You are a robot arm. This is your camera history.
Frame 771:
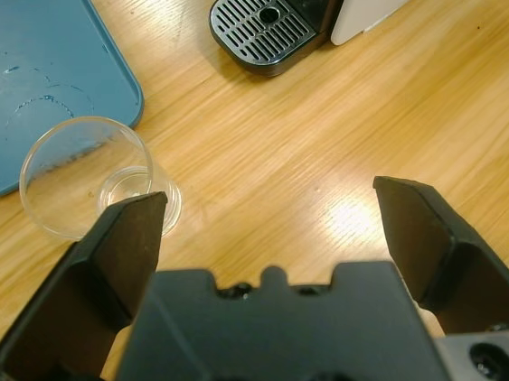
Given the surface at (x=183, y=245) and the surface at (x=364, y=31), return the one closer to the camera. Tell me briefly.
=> I'd say the surface at (x=183, y=245).
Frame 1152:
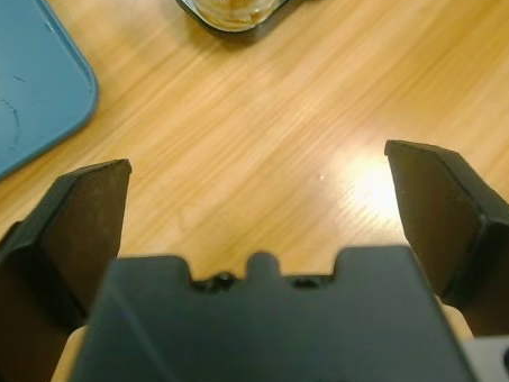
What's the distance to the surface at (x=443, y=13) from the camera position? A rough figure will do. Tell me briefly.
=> Close to 0.27 metres.
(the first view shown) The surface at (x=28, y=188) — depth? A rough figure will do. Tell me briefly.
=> The camera is 0.16 metres from the surface at (x=28, y=188).
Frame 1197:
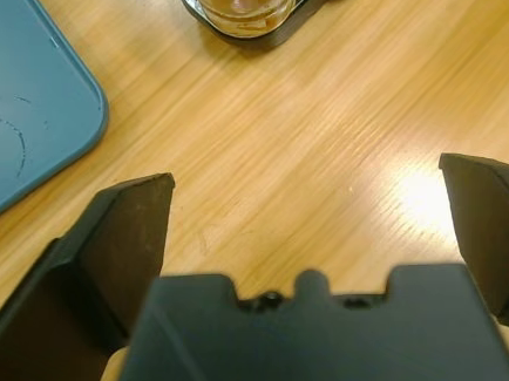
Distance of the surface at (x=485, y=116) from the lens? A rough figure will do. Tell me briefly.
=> 0.23 metres from the camera.
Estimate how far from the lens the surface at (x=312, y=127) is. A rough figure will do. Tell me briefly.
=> About 0.25 metres.
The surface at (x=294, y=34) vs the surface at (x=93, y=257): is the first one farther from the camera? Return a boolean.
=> true
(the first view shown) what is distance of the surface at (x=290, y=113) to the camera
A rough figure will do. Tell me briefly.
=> It's about 0.26 metres away.
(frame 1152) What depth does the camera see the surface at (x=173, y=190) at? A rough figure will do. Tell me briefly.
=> The surface at (x=173, y=190) sits about 0.24 metres away.
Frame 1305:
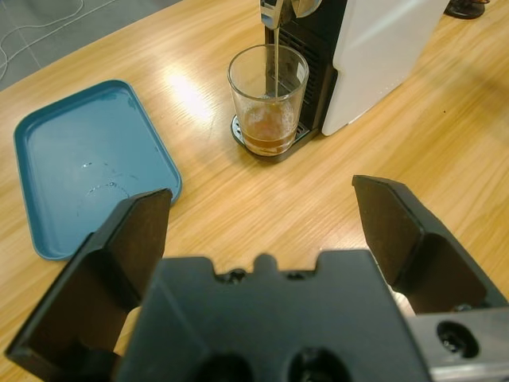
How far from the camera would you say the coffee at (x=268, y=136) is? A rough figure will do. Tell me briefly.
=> Close to 0.25 metres.
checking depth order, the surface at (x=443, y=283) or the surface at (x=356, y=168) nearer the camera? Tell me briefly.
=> Pretty sure it's the surface at (x=443, y=283).
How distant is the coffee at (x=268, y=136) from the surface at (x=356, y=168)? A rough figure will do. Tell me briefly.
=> Best guess: 0.12 metres.
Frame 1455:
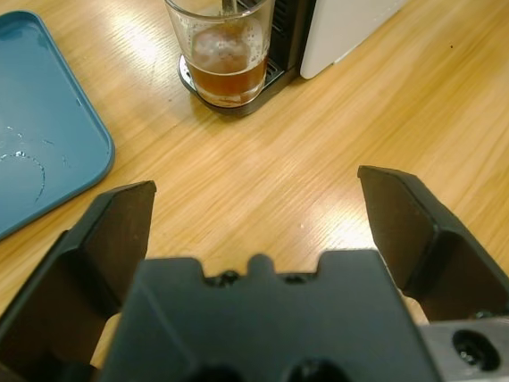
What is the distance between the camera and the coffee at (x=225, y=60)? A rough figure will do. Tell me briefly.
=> Its depth is about 0.19 metres.
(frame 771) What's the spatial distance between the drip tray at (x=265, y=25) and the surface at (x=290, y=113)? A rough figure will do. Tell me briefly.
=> 0.08 metres or so.
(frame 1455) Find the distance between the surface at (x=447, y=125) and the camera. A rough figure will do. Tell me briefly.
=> Somewhere near 0.26 metres.
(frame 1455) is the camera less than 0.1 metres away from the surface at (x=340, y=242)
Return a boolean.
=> false
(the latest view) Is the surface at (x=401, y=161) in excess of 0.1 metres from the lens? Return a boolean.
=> true
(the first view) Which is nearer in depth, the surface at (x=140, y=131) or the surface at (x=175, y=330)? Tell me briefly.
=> The surface at (x=175, y=330) sits closer.
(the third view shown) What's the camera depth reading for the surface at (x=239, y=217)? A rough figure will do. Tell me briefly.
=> The depth is 0.24 metres.
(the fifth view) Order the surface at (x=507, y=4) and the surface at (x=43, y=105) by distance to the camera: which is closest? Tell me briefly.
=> Should be the surface at (x=43, y=105).
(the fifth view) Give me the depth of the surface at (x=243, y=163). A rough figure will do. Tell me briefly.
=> 0.24 metres.
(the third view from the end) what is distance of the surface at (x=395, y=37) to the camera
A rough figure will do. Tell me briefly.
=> Around 0.25 metres.
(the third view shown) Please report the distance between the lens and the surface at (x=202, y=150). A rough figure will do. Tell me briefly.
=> The camera is 0.25 metres from the surface at (x=202, y=150).
